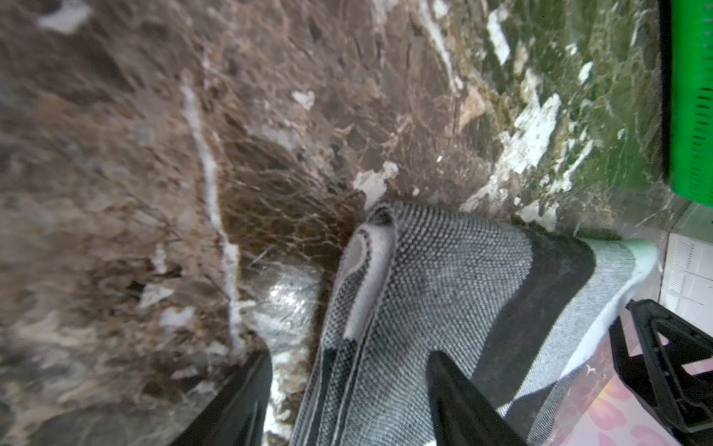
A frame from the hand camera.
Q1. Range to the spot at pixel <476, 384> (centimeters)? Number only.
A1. 13.1

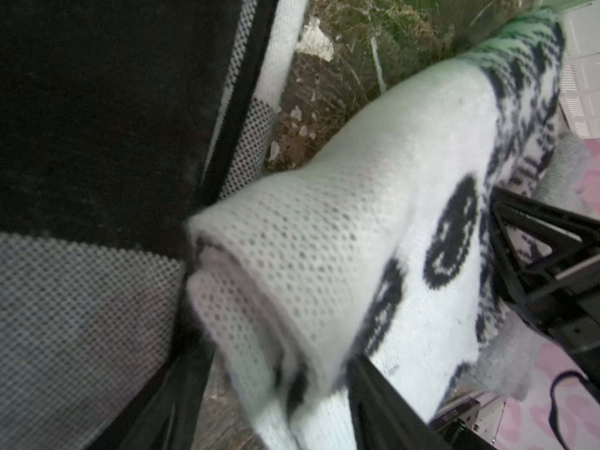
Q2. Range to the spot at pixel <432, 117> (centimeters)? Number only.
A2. 12.1

